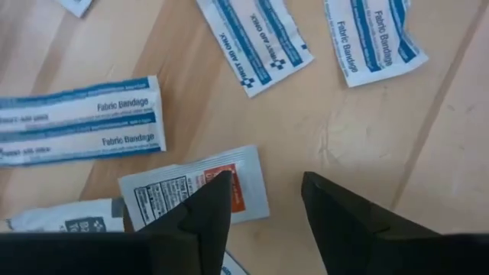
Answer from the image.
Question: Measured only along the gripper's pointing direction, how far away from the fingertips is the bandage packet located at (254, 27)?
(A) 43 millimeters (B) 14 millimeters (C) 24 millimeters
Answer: (C)

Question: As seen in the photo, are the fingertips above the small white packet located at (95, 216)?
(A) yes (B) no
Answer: (A)

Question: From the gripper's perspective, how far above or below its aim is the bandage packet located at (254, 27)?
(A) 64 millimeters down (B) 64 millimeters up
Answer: (B)

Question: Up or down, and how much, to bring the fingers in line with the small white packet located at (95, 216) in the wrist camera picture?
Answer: 18 millimeters down.

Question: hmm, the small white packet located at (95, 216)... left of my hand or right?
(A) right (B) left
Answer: (B)

